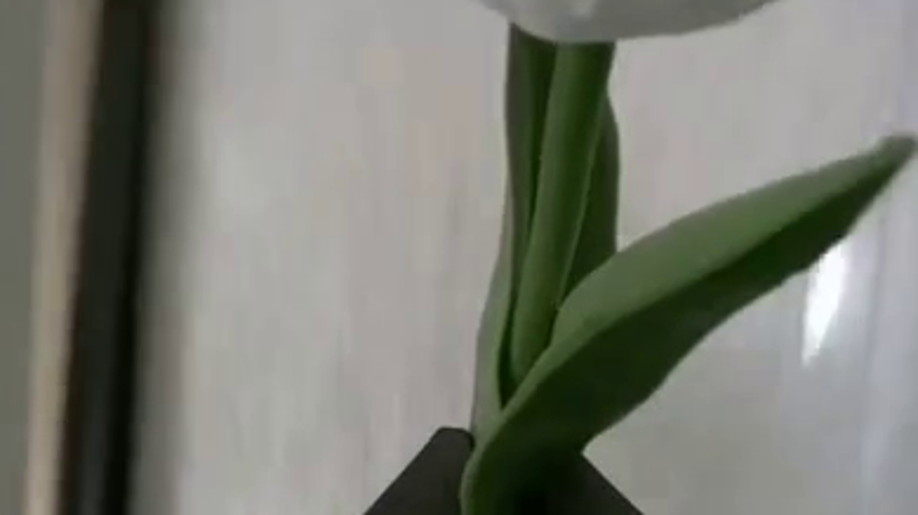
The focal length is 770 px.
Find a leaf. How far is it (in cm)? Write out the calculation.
Location: (700, 269)
Opposite edges: (617, 256), (697, 342)
Apparent span = √((697 - 617)² + (342 - 256)²) = 117 px
Real span ≈ 1.4 cm
Depth = focal length · real span / apparent span = 770 · 1.4 / 117 = 9.2 cm
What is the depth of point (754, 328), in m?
0.21
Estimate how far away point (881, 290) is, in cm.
20.5
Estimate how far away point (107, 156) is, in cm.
25.0
